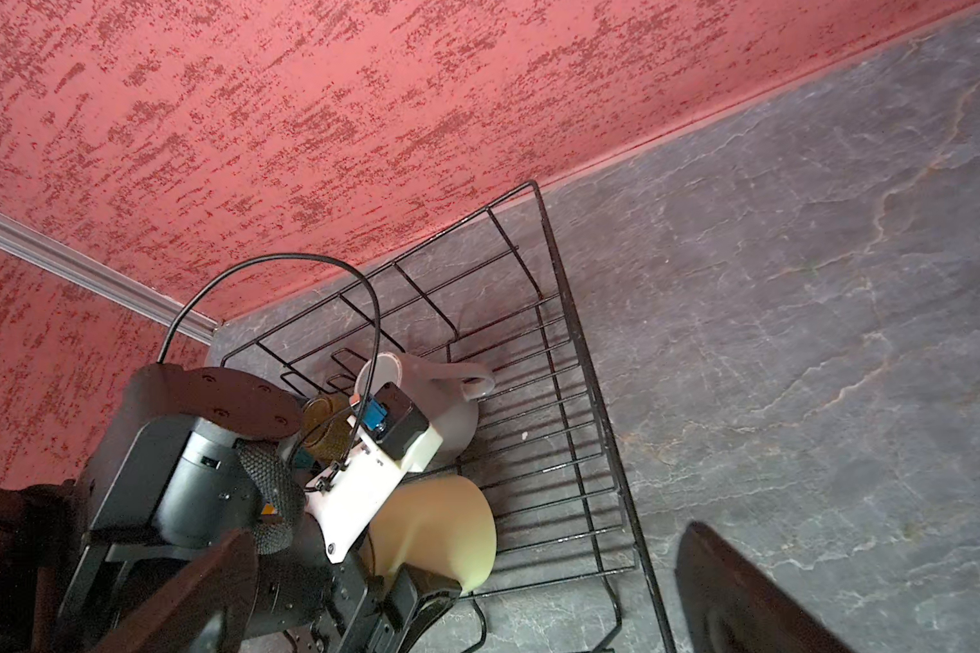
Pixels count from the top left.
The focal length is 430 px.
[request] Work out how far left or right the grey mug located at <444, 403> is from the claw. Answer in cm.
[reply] left: 1.6 cm
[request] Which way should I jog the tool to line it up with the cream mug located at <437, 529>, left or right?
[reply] left
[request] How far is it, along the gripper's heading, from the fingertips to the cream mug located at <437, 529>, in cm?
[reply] around 13.3 cm
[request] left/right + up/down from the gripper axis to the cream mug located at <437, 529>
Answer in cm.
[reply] left: 1.6 cm, down: 16.4 cm
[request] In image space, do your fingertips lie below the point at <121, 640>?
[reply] no
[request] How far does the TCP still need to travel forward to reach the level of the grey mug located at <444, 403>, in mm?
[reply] around 242 mm
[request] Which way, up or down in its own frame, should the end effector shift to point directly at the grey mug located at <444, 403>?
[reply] down
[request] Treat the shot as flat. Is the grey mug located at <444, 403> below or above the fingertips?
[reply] above
